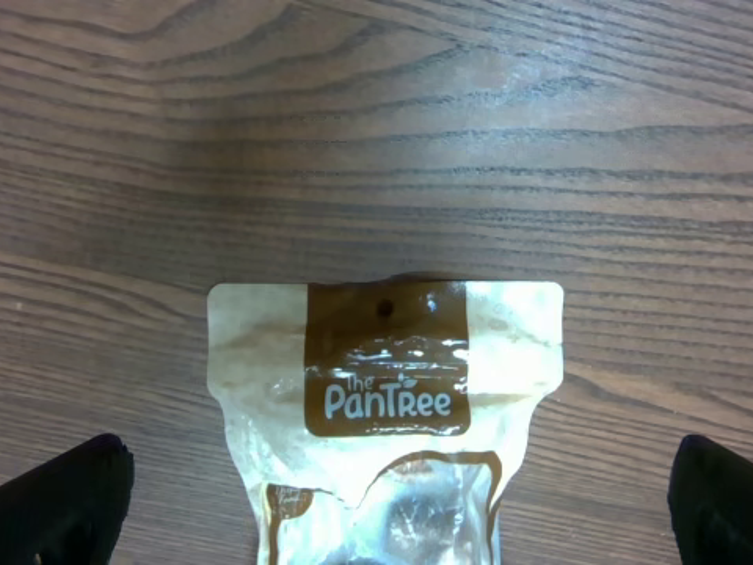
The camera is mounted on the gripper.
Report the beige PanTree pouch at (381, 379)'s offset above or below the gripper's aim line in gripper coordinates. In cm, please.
down by 6
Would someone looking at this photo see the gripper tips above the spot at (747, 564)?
yes
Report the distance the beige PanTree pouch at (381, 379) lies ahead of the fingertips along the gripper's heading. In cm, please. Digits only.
10
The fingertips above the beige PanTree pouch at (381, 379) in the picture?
no
